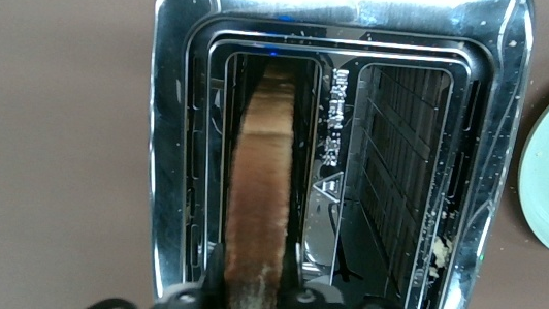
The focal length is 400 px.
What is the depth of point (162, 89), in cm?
15.5
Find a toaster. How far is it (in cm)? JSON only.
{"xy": [397, 14], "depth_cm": 14.5}
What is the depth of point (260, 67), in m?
0.173
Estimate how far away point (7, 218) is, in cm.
37.9
